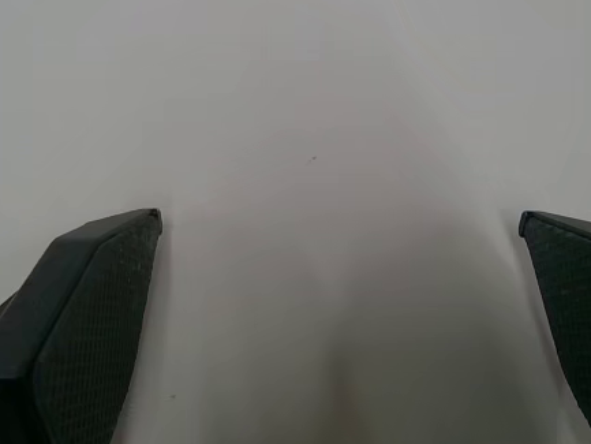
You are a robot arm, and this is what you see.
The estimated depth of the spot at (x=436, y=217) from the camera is 11.1 cm.
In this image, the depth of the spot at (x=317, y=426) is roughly 8.7 cm.
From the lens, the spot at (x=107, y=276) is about 7.5 cm away.
